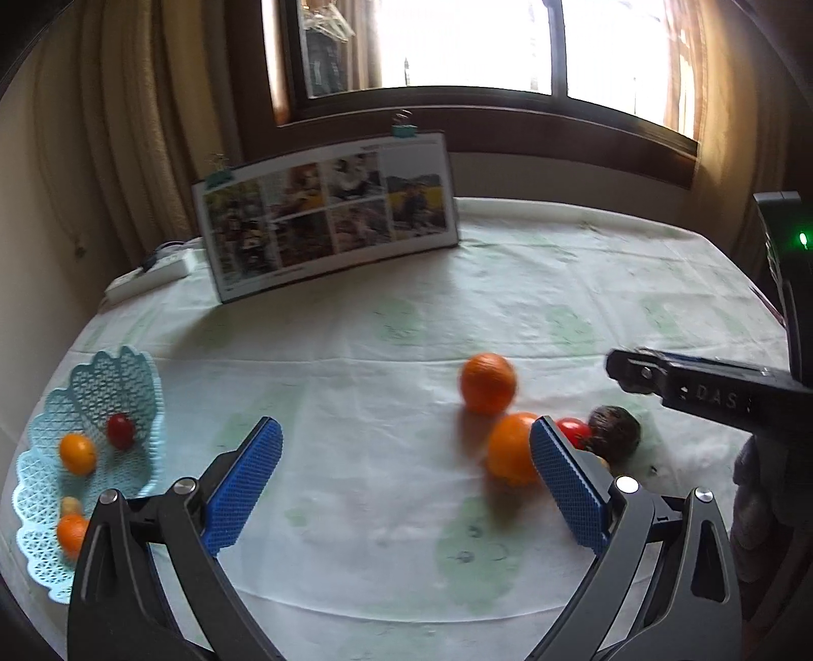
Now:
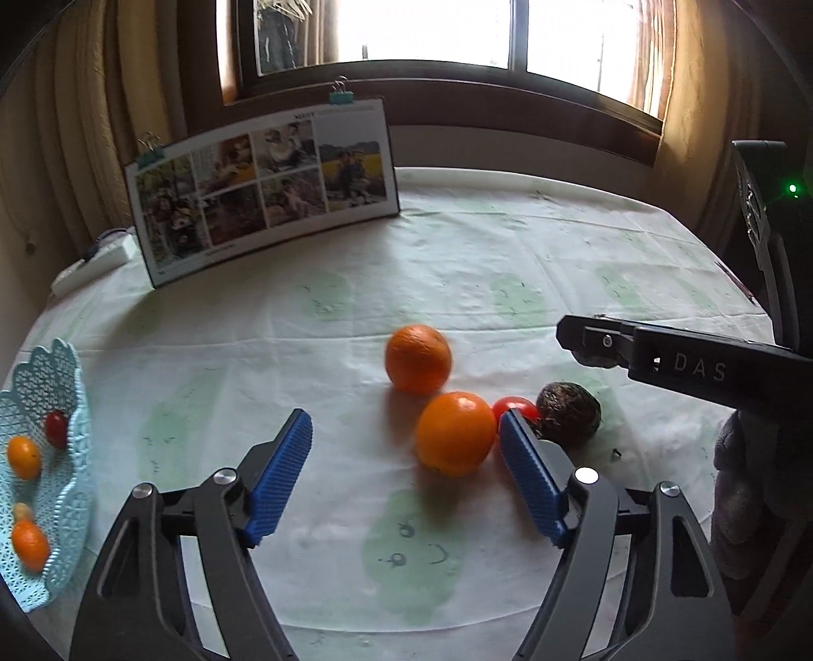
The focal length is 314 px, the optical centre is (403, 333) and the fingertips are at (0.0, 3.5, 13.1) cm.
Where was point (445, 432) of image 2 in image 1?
[512, 446]
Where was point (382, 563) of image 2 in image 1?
[451, 560]
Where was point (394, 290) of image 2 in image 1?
[461, 319]
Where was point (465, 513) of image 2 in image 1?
[525, 517]
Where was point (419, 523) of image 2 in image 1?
[486, 525]
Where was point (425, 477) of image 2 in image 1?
[493, 486]
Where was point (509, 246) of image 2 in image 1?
[561, 279]
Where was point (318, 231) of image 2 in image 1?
[383, 258]
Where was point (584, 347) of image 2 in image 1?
[627, 377]
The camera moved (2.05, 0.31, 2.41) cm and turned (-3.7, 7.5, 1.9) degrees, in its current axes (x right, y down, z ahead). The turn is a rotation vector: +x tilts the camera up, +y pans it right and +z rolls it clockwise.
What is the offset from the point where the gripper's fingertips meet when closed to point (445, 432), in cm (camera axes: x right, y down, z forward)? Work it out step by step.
Same point in image 1: (512, 446)
Lens distortion: too large to triangulate
Estimated depth ≈ 12.9 cm
Right of the camera ≈ 1.8 cm
Down from the camera ≈ 4.2 cm
From the fingertips = (right, down, depth) − fingertips = (1.8, 4.2, 12.9) − (0.0, 3.5, 13.1) = (1.8, 0.7, -0.2) cm
Would the fingertips close on that exact spot? yes
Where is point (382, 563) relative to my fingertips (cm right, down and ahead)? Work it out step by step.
Same point in image 1: (451, 560)
Lens distortion: noticeable, but triangulation still works here
With the camera's turn undone = (451, 560) rotated by (3.7, -7.5, -1.9) degrees = (415, 527)
Parallax in y = 527 − 563 = -36 px
Pixels from centre = 527 − 333 = 194 px
Depth = (focal length × move down − pixels from centre × move ahead) / parallax = (314 × 0.31 − 194 × 2.41) / (-36) = (97.34 − 467.54) / (-36) = -370.2 / (-36) = 10.3 cm
Right of the camera ≈ -0.8 cm
Down from the camera ≈ 9.4 cm
From the fingertips = (right, down, depth) − fingertips = (-0.8, 9.4, 10.3) − (0.0, 3.5, 13.1) = (-0.8, 5.9, -2.8) cm
Would the fingertips close on that exact spot? no
